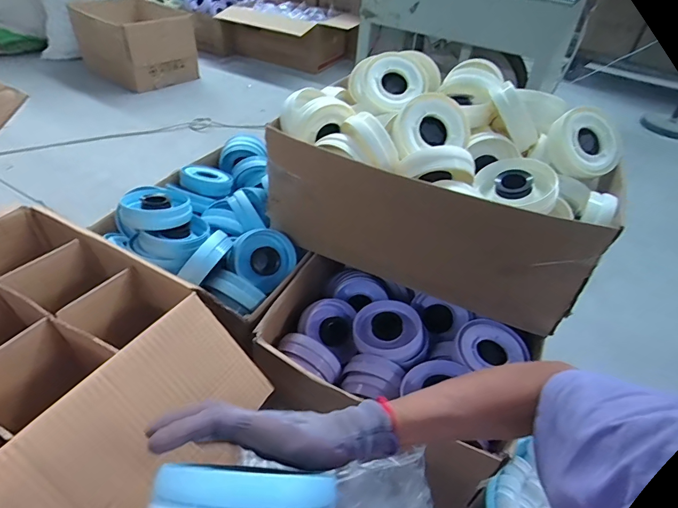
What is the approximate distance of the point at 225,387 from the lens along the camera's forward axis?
1.725 feet

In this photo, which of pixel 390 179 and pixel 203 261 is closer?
pixel 390 179

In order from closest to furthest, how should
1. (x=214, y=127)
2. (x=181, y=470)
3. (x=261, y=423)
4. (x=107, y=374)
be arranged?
(x=181, y=470) < (x=261, y=423) < (x=107, y=374) < (x=214, y=127)

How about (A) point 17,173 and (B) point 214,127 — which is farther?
(B) point 214,127

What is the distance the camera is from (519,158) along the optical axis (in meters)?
0.700

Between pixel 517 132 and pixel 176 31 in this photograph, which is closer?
pixel 517 132

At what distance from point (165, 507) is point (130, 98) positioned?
8.226ft

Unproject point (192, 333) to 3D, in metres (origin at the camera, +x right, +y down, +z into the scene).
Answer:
(-0.186, 0.101, 0.517)

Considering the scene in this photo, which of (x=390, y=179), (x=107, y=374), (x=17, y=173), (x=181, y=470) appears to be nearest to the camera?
(x=181, y=470)

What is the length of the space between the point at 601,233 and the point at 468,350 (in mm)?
288

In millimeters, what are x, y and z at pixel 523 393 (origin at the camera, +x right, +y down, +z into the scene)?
(177, 133, 389)

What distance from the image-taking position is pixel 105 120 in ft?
6.947

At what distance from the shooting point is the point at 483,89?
75.7 cm

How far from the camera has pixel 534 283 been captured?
2.183ft

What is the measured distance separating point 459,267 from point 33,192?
1.579 m

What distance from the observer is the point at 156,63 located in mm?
2214

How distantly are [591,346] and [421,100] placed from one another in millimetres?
1385

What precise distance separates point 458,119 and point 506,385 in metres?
0.474

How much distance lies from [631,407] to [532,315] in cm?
45.6

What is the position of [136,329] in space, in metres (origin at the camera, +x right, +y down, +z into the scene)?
(-0.298, 0.111, 0.596)

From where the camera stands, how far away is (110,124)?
2.112m

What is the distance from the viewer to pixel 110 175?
1613 mm

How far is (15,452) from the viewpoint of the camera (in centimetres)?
37.9
